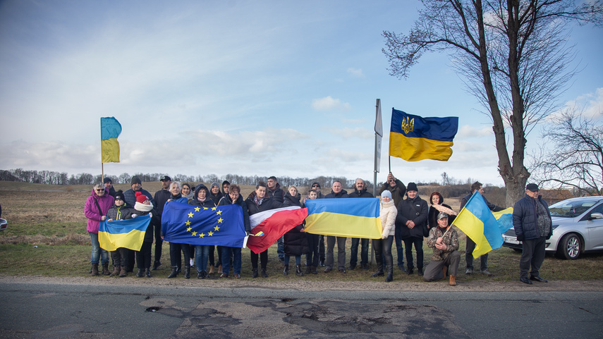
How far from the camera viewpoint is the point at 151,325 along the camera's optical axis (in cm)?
523

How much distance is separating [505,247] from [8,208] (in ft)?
148

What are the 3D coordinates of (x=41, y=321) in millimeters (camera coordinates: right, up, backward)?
(-3894, -2280, -5293)

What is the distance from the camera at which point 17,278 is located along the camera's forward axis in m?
7.69

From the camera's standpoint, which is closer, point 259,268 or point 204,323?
point 204,323

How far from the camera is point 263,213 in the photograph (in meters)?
8.91

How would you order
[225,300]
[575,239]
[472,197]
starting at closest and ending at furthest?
[225,300] < [472,197] < [575,239]

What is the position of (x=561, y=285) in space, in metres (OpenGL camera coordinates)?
(5.62, -2.50, -7.63)

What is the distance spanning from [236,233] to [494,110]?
980 centimetres

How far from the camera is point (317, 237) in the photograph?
9195 millimetres

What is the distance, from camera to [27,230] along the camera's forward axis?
61.6ft

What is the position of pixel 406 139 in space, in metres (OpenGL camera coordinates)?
(3.03, 0.87, -10.20)

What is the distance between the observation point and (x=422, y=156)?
1035 cm

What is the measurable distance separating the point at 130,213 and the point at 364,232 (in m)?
5.72

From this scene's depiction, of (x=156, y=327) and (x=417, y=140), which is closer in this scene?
(x=156, y=327)

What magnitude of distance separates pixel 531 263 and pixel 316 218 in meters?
5.07

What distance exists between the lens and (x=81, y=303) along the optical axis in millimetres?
6238

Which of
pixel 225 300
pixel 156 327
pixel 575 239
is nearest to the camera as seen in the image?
pixel 156 327

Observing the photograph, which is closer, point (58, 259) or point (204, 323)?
point (204, 323)

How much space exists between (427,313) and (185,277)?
5.31 metres

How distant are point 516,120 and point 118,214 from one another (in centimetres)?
1261

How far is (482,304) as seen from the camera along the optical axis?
21.0 ft

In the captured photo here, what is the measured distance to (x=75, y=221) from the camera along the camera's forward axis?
25.4 m
